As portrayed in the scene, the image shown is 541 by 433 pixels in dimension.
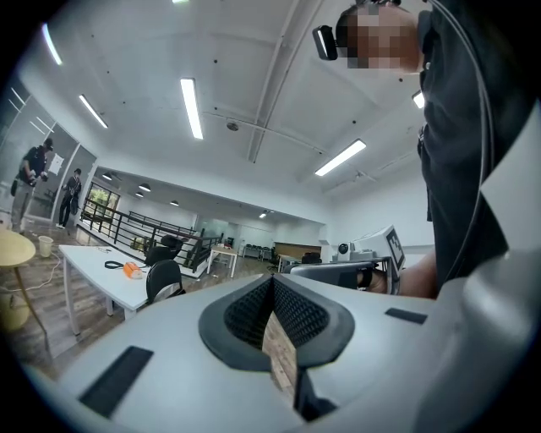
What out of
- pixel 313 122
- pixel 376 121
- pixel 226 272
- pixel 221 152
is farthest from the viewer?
pixel 226 272

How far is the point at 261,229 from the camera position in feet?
19.040

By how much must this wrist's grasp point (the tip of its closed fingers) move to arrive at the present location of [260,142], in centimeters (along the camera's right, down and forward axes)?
(-25.0, -168.7, 262.4)

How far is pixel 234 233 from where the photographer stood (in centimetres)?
570.7

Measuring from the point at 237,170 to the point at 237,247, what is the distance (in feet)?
11.793

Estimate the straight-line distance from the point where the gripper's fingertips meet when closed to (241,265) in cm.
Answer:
591.2

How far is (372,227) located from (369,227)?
0.233ft

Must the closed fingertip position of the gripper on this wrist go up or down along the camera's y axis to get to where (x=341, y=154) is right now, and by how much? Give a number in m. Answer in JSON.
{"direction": "up", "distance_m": 1.025}

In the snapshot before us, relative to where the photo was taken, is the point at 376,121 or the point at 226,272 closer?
the point at 376,121

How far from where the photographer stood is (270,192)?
3.547 metres

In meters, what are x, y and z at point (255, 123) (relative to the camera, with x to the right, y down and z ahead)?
(-0.304, -1.760, 2.187)

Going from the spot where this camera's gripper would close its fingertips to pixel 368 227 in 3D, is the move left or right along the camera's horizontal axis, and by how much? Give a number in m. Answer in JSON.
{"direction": "right", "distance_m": 2.318}

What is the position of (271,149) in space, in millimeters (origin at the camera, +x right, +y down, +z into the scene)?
(14, -1591, 2993)

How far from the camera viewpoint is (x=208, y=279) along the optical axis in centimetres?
278.6

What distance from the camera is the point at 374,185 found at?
8.661 ft

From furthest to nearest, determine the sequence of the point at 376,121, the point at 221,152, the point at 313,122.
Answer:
the point at 221,152 → the point at 313,122 → the point at 376,121

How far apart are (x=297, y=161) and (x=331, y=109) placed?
5.277 feet

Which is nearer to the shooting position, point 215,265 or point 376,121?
point 376,121

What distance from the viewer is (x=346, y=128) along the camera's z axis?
6.282ft

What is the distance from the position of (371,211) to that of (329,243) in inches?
60.71

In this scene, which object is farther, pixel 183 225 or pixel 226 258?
pixel 226 258

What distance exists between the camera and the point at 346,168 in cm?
288.1

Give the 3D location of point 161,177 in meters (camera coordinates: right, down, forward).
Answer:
(-2.959, -0.955, 2.727)

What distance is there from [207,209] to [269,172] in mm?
3273

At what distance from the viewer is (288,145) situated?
274.8 centimetres

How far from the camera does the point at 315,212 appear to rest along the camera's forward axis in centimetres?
381.9

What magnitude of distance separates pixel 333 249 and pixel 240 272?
317.2 centimetres
